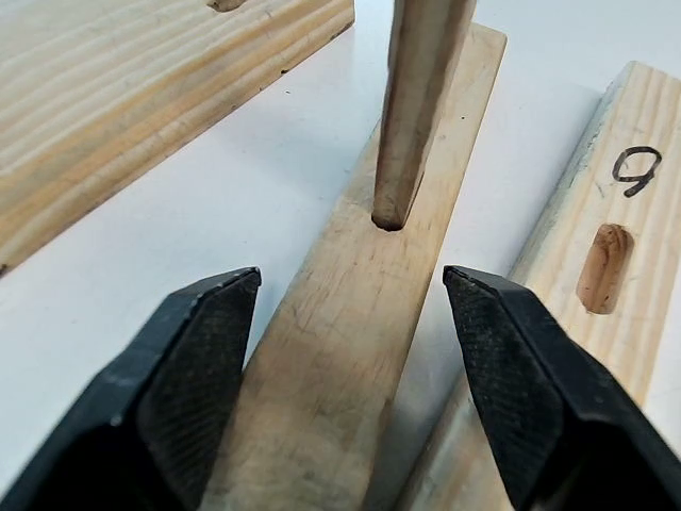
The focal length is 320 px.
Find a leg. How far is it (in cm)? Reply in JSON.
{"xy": [342, 362], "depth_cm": 8.8}
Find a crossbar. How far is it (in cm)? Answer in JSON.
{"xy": [421, 97], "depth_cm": 6.5}
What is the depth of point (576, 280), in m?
0.105
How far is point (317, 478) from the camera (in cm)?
7.7
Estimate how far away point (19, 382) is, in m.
0.100
